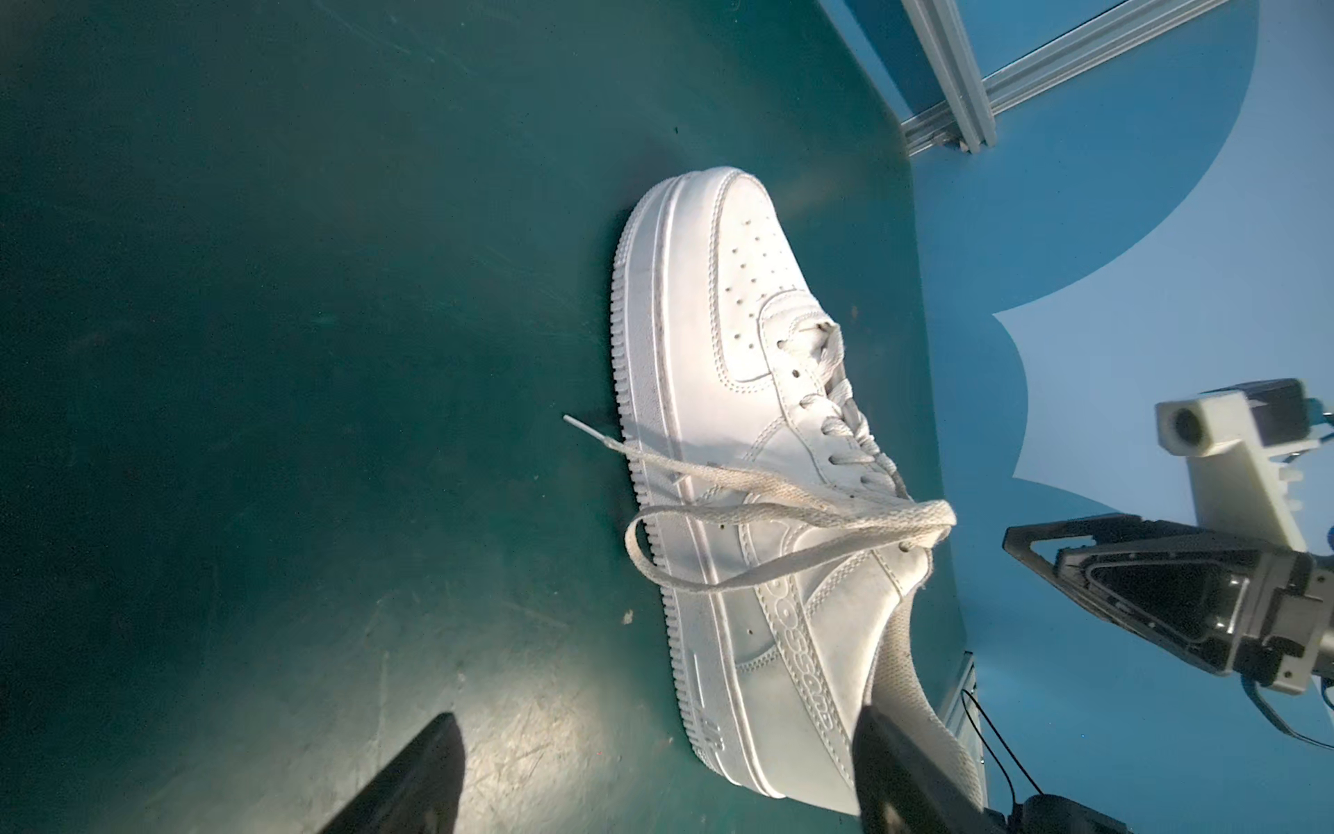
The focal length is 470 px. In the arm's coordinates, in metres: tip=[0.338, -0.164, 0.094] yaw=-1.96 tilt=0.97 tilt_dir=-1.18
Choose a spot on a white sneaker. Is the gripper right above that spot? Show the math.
White sneaker: at (789, 531)
Where the gripper would land: (461, 658)
Error right in the image ≈ 0.099 m
Error up in the image ≈ 0.037 m
Image right, in the arm's axes = (cos(yaw), sin(yaw)) = (cos(-1.96), sin(-1.96)) = (-0.379, -0.925)
Image up, in the arm's axes = (-sin(yaw), cos(yaw)) = (0.925, -0.379)
Move = error right × image right + error up × image up = 0.099 × (-0.379, -0.925) + 0.037 × (0.925, -0.379) = (-0.003, -0.106) m
New position = tip + move = (0.338, -0.164) + (-0.003, -0.106) = (0.335, -0.270) m
Distance to move = √((-0.003)² + (-0.106)²) = 0.106 m
Lined up (within 0.02 m)? 0.106 ≥ 0.02, so no
